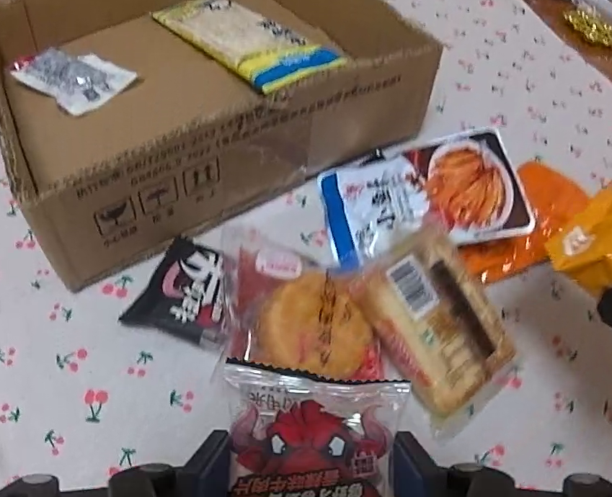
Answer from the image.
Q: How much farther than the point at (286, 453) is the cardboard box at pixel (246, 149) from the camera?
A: About 5.4 in.
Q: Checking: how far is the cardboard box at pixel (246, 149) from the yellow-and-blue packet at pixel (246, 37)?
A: About 5.8 in.
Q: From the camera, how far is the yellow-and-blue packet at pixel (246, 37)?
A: About 14.9 in.
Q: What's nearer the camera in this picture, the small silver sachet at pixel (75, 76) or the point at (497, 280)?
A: The point at (497, 280).
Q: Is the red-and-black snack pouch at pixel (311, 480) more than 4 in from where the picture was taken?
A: Yes.
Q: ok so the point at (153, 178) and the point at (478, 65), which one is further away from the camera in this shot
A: The point at (478, 65).
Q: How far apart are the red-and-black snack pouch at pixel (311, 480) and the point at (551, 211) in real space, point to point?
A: About 9.8 in.
